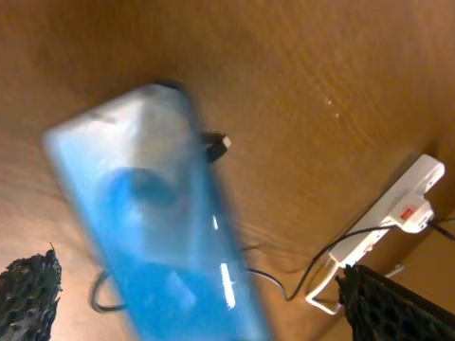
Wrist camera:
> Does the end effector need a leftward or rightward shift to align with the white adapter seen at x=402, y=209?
I'm going with right.
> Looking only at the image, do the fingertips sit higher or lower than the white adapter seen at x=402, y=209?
In the image, the fingertips appear lower than the white adapter seen at x=402, y=209.
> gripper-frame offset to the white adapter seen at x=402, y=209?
Move the gripper 26.8 cm right, 15.9 cm down and 28.2 cm forward.
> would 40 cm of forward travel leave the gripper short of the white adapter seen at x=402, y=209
no
